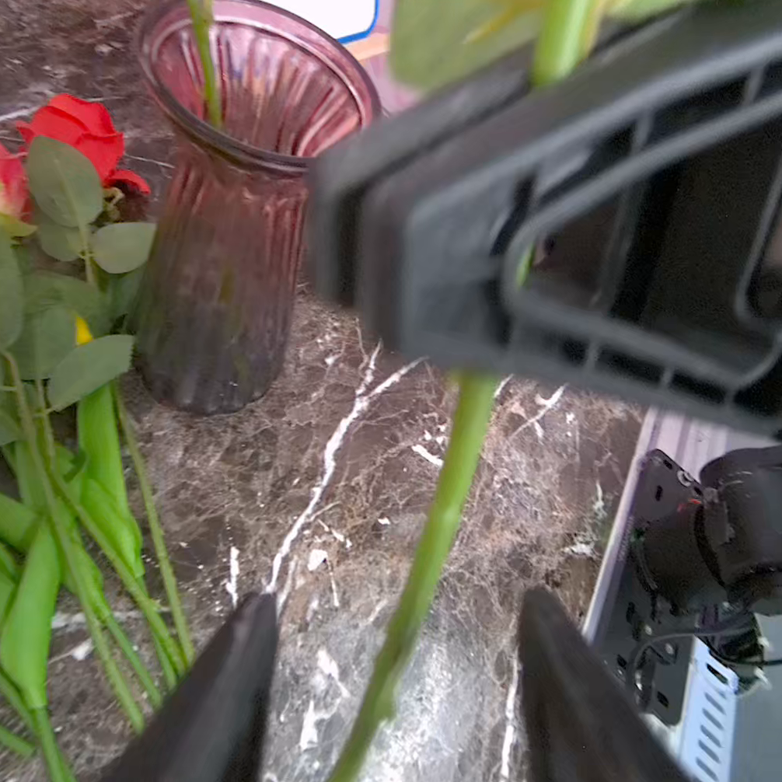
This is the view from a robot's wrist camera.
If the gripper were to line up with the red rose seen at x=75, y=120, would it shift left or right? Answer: left
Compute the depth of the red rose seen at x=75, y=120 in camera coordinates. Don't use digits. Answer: thirty-six centimetres
